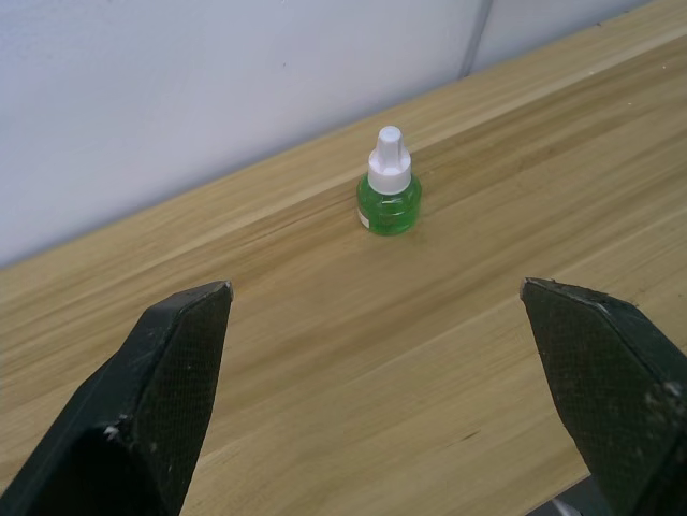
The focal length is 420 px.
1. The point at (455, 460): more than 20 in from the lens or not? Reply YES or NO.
NO
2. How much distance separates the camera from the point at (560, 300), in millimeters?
About 86 mm
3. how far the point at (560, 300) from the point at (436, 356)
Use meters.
About 0.209 m
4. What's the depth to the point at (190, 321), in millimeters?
About 76 mm
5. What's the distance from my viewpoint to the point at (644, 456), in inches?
About 2.5 in
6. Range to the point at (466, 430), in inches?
About 10.5 in
